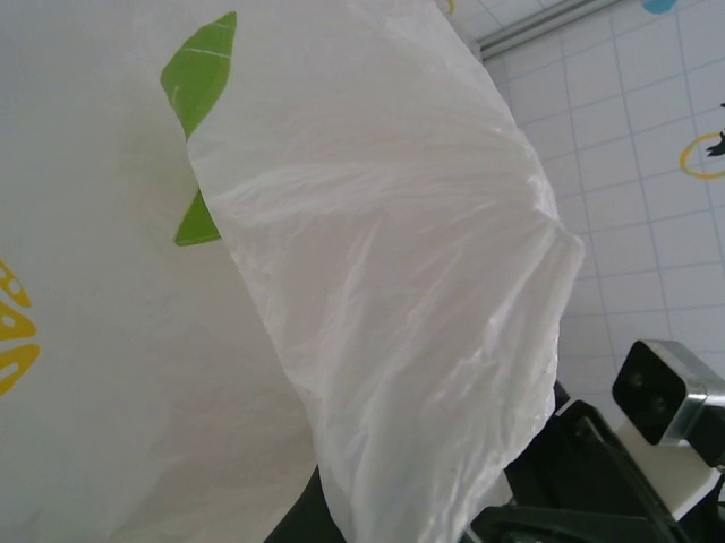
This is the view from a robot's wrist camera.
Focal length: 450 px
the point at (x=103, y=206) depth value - 22.0 centimetres.
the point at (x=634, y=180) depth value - 70.2 centimetres.
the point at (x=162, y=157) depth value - 24.9 centimetres.
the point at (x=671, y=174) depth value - 67.7 centimetres.
